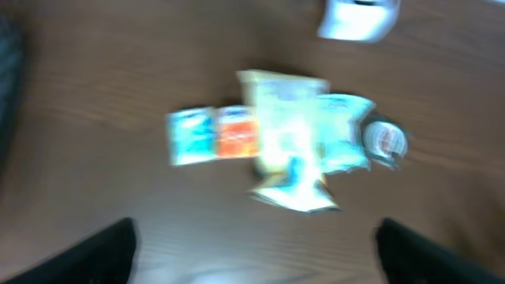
[INFO] fingertip plane to the teal packet at column 190, row 122: 255 mm
[INFO] the teal packet at column 190, row 122 left/right of gripper: left
